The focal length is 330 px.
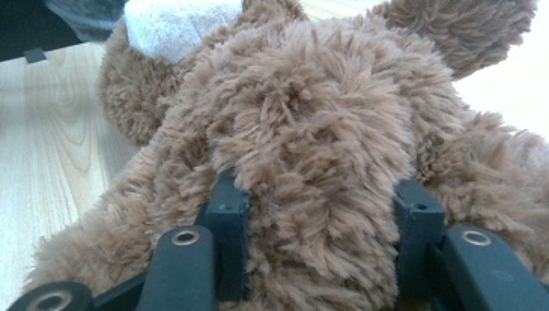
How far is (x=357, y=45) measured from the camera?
8.8 cm

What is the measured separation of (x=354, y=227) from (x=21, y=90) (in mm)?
398

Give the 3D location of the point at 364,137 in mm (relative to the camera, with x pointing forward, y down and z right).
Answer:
(80, -4, 22)

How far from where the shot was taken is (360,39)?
90 mm

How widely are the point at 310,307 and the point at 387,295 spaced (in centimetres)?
1.8

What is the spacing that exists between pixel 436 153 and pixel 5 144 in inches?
12.43

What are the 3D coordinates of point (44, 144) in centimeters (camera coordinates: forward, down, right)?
(26.3, -0.8, -18.3)

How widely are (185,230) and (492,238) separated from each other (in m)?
0.064

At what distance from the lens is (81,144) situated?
10.23 inches

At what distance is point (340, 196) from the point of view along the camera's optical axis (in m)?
0.076

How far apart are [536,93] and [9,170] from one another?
0.425m

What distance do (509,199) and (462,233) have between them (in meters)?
0.024

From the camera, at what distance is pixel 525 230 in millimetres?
78

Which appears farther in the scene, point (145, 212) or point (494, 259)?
point (145, 212)

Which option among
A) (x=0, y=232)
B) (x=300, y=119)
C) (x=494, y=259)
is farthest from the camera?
(x=0, y=232)

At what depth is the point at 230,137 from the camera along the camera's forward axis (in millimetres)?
83

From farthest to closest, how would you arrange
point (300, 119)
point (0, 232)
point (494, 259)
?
point (0, 232) > point (300, 119) > point (494, 259)

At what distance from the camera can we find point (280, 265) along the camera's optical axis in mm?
73

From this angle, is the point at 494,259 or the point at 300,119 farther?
the point at 300,119

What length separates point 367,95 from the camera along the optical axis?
8.3cm

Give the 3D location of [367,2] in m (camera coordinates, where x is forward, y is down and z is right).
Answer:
(0.524, -0.245, 0.149)

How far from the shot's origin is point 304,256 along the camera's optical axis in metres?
0.072
